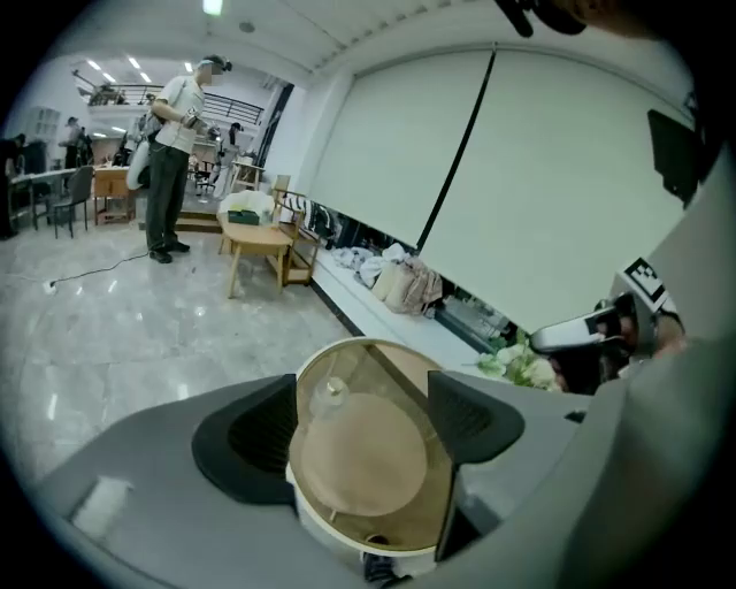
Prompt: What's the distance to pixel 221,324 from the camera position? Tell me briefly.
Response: Around 0.89 m.

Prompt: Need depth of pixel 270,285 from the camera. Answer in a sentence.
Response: It's roughly 1.47 m from the lens.

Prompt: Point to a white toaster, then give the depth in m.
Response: The camera can't see the white toaster from here.

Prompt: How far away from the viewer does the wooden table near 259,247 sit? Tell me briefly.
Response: About 1.07 m.

